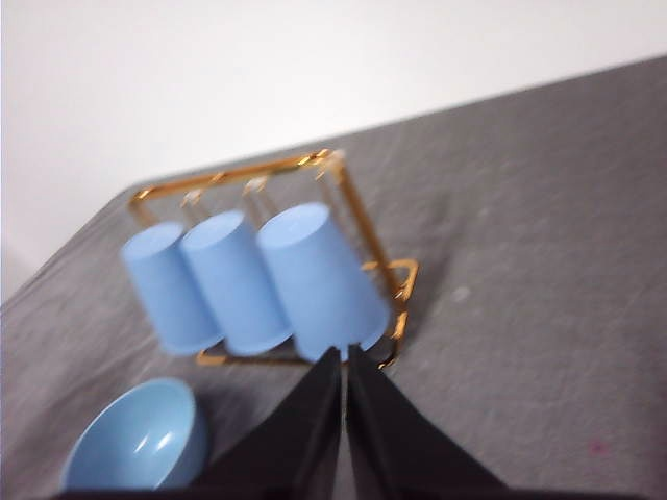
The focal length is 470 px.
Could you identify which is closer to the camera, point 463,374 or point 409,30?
point 463,374

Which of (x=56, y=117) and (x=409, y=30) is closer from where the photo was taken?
(x=409, y=30)

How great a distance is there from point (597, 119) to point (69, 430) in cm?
67.4

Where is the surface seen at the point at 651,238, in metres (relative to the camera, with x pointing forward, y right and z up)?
(0.384, 0.252, 0.008)

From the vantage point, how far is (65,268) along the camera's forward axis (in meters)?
0.852

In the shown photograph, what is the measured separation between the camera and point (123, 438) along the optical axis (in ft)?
1.368

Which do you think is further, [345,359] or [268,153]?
[268,153]

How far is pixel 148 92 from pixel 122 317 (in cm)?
45.3

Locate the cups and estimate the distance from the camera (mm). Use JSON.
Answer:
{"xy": [318, 275], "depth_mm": 336}

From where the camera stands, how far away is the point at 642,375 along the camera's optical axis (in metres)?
0.306

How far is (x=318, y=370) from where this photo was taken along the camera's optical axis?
105 millimetres

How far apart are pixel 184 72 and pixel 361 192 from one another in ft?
1.382

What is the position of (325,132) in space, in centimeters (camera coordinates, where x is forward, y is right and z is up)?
(81.0, -2.8, 20.0)

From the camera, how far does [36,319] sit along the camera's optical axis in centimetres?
73.9

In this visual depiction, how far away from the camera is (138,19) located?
0.777 meters

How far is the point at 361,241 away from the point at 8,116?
3.038 feet

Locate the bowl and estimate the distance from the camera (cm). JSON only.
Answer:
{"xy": [137, 439], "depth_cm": 42.1}

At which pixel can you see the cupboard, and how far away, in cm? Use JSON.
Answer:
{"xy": [230, 175], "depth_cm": 39.1}

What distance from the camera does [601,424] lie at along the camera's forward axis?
0.967 ft

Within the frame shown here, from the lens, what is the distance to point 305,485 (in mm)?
74
